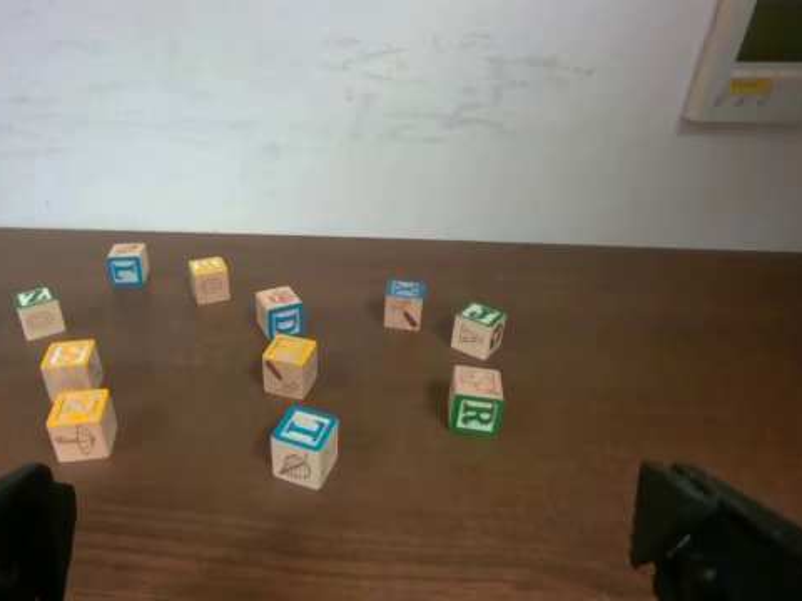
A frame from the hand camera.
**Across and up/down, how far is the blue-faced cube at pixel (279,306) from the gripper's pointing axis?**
left by 38 mm and down by 114 mm

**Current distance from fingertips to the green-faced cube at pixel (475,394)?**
264 mm

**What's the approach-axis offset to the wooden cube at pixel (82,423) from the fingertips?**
183 mm

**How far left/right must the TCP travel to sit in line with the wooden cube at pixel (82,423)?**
left by 142 mm

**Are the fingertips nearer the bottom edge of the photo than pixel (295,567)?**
no

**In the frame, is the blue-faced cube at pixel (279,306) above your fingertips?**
yes

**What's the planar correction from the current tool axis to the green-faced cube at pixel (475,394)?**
right by 93 mm and down by 125 mm

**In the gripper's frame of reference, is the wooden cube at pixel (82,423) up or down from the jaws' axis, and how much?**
down by 126 mm

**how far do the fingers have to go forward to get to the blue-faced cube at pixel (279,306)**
319 mm

